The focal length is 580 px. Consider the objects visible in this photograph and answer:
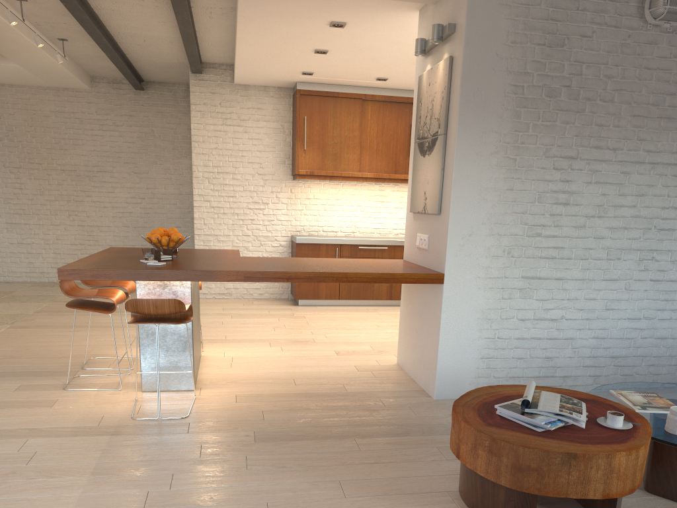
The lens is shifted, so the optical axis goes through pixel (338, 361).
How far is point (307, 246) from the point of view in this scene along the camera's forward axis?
24.9ft

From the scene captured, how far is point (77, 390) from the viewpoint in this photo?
414 centimetres

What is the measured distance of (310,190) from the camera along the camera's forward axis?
7997 mm

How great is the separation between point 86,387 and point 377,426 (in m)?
2.17

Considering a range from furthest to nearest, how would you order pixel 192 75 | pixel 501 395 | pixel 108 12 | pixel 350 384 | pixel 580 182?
pixel 192 75 → pixel 108 12 → pixel 350 384 → pixel 580 182 → pixel 501 395

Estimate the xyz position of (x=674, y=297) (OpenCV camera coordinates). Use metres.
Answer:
(2.54, -0.48, 4.36)

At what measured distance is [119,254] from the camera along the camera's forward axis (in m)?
4.51

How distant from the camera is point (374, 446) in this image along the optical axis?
337cm

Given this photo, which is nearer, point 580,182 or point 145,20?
point 580,182

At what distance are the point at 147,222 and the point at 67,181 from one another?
4.23 feet

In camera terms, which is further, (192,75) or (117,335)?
(192,75)

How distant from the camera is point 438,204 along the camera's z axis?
4.02 m

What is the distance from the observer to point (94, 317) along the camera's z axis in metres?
6.61

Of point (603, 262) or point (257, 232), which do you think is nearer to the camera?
point (603, 262)

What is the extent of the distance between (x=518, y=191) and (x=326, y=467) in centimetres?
231

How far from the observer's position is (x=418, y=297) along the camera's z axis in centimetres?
453

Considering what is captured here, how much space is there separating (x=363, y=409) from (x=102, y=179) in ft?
22.9

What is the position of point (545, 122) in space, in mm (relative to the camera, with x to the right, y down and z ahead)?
(1376, -1589, 3828)

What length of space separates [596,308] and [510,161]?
1278mm

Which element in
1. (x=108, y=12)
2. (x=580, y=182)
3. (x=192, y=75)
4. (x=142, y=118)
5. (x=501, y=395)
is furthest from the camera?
(x=142, y=118)

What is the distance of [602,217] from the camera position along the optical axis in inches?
161

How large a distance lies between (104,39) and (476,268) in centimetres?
468

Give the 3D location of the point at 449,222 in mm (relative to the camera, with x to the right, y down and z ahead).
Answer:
(752, -938, 3893)
